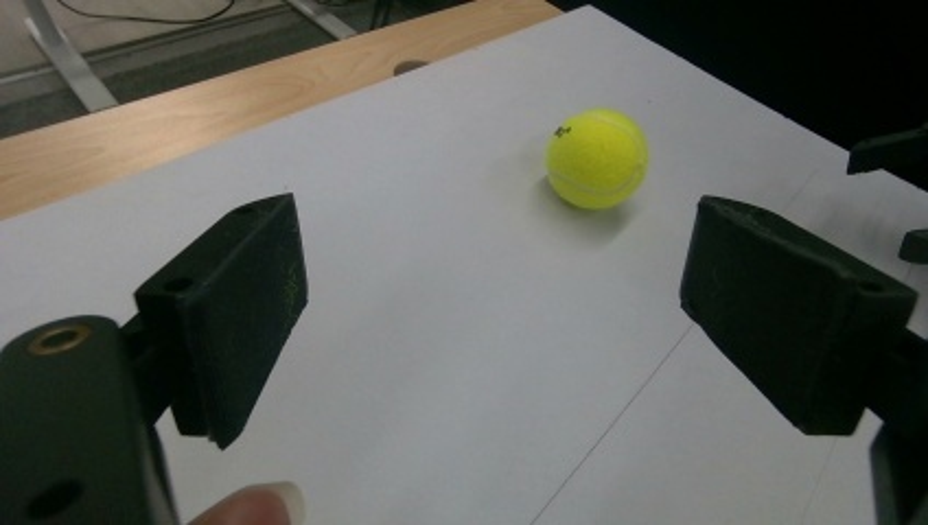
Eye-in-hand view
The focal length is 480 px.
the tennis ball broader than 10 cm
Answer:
no
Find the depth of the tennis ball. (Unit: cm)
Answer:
About 29.4 cm.
